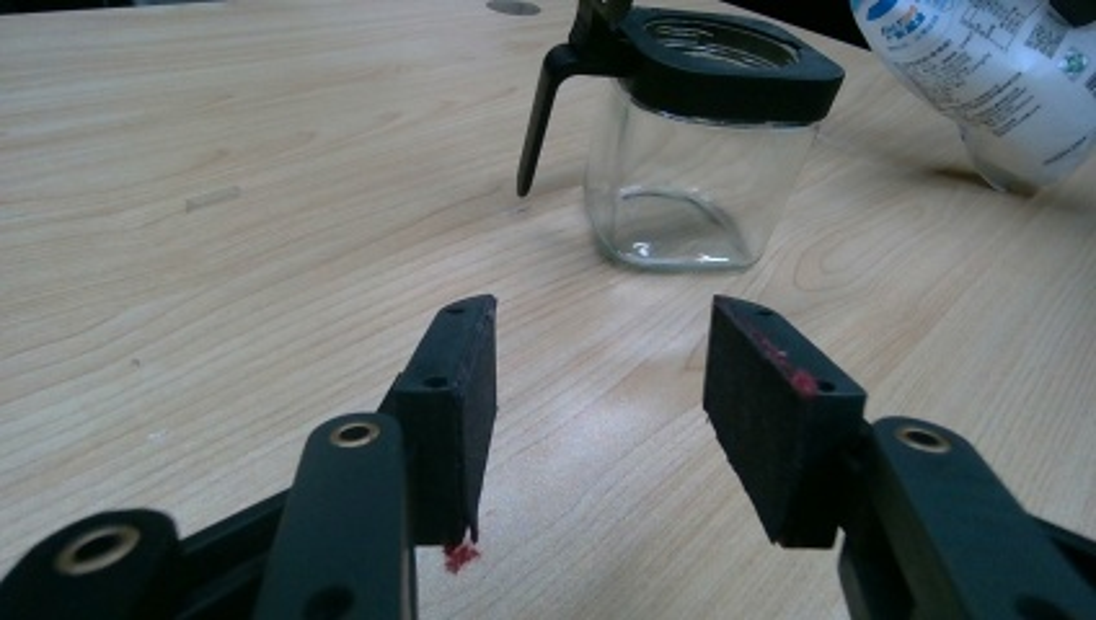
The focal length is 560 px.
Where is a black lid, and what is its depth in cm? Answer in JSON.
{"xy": [719, 71], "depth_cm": 17.5}
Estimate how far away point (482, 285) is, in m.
0.212
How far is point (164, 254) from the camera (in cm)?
20.5
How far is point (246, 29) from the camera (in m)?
0.387
